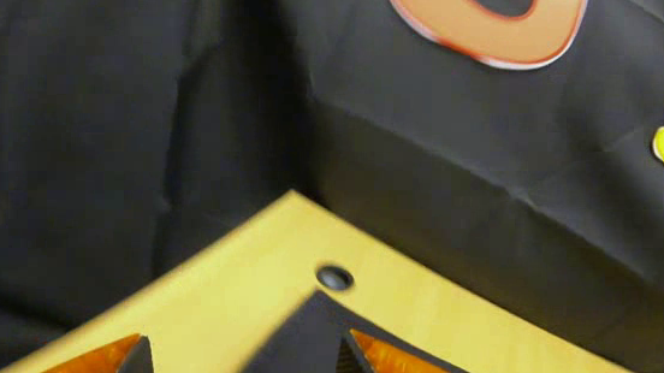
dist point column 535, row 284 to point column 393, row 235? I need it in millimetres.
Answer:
240
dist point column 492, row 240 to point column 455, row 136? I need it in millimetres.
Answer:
172
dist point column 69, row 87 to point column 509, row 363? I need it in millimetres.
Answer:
778
